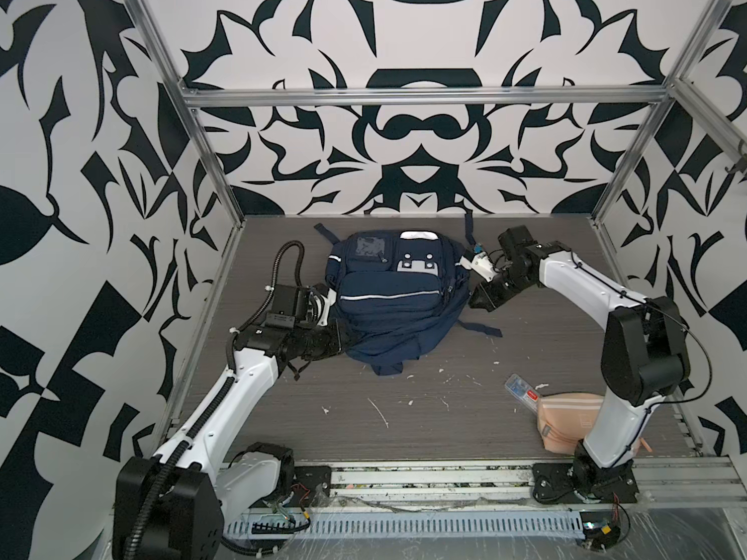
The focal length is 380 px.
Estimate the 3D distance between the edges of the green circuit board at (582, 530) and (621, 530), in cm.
6.9
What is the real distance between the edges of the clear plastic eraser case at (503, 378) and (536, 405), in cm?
8.9
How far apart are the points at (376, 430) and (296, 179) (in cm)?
77.6
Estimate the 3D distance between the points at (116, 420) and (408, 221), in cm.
87.4
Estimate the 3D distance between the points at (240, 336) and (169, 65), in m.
0.710
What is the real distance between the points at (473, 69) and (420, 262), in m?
0.499
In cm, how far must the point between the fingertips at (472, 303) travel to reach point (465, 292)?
4.2
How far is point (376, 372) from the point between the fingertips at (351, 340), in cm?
9.0
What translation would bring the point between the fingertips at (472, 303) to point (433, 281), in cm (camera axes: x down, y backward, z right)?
-5.3, -3.1, -9.3
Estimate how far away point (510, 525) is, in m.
0.717
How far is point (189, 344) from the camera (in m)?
1.012
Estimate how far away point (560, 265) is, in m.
0.645
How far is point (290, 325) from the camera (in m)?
0.640
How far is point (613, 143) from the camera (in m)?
1.084
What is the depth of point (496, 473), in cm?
78.2
